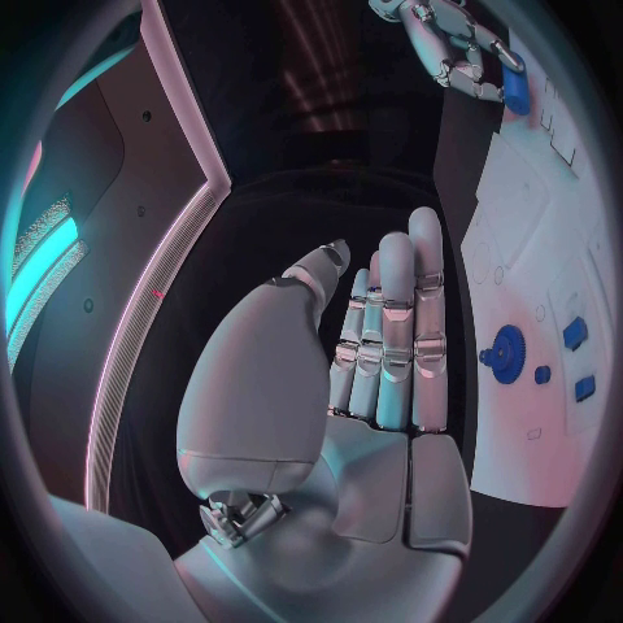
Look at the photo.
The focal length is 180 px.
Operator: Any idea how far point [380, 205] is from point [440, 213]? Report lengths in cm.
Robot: Around 29.0 centimetres, point to point.
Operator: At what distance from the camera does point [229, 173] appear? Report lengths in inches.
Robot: The depth is 50.5 inches.
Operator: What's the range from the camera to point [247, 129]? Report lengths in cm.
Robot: Around 98.2 centimetres.
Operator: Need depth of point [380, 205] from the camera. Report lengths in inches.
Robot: Close to 28.7 inches.
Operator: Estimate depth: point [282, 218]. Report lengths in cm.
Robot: 88.7 centimetres or so.
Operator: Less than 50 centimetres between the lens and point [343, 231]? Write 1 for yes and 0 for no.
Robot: 0
